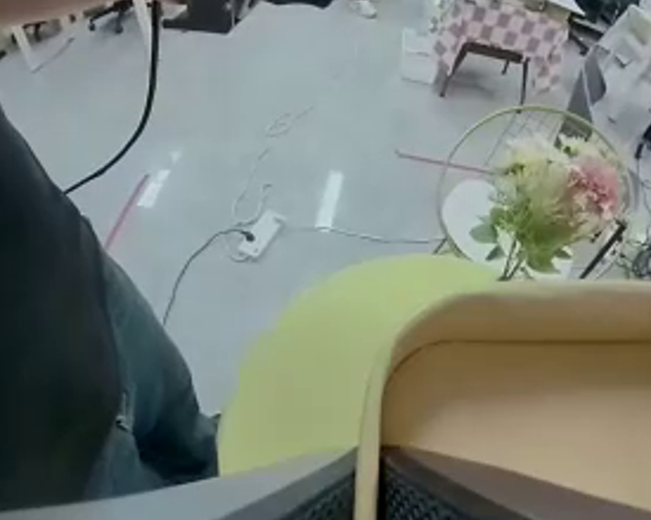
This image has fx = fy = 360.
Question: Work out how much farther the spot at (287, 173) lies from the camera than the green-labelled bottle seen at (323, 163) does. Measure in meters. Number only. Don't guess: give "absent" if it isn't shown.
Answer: absent

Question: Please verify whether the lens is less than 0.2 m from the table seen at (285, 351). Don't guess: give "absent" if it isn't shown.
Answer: no

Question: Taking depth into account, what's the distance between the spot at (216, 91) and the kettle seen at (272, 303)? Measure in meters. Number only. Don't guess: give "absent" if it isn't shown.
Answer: absent

